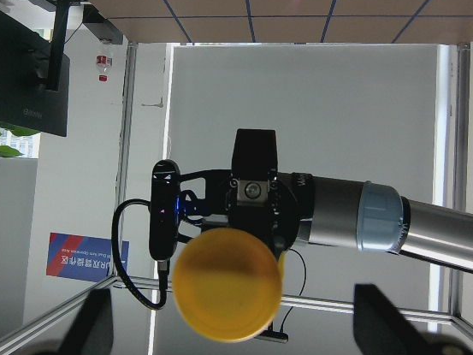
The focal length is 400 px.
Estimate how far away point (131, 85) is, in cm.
153.7
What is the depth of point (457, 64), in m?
1.314
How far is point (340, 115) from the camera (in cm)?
243.6
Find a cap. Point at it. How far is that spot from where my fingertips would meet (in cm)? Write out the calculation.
Where the fingertips would meet: pixel (230, 296), depth ≈ 16.0 cm
Cap: pixel (226, 286), depth ≈ 15.4 cm
Forward = object depth - fingertip depth = 15.4 - 16.0 = -0.6 cm
Right of the fingertips ≈ -0.2 cm
Down from the fingertips ≈ -0.6 cm
Total distance = √(forward² + right² + down²) = √((-0.6)² + (-0.2)² + (-0.6)²) = 0.9 cm
